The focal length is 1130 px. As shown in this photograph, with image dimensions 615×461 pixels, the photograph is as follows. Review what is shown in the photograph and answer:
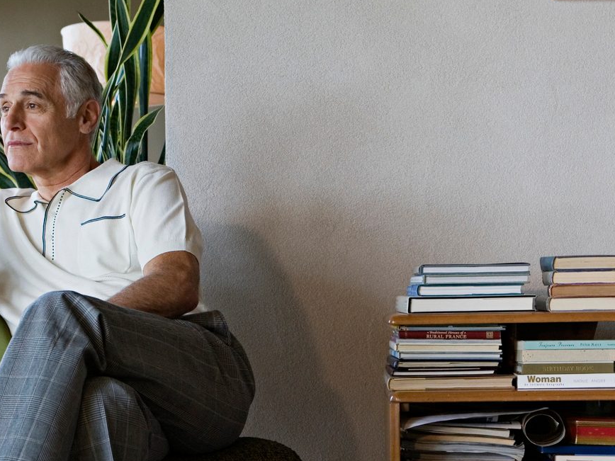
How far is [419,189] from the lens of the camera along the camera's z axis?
263cm

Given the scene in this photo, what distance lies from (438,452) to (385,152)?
2.53 feet

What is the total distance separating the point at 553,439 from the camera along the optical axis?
2.20 m

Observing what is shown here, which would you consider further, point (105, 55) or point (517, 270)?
point (105, 55)

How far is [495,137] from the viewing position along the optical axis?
8.64 ft

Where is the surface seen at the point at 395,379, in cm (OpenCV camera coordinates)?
(17, 29, 219)

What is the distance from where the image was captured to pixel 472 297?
7.28ft

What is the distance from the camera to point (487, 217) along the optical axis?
8.61 feet

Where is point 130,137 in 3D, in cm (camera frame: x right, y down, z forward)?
(-49, -25, 318)

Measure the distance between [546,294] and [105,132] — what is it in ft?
4.69

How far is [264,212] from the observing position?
8.63ft

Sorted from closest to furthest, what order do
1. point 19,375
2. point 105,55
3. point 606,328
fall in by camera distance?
point 19,375 < point 606,328 < point 105,55

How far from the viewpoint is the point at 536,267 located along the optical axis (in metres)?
2.63

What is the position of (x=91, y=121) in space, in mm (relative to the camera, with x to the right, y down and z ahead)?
(-448, -225, 2414)

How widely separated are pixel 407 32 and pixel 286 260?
60 centimetres

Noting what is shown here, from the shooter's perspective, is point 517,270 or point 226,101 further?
point 226,101

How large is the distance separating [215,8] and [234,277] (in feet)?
2.03

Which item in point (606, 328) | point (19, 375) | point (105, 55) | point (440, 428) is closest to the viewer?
point (19, 375)

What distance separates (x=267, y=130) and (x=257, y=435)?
2.32 feet

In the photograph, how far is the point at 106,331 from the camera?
1.75 metres

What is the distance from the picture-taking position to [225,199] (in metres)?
2.63

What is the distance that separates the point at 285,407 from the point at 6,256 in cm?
73

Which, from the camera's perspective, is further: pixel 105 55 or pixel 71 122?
pixel 105 55
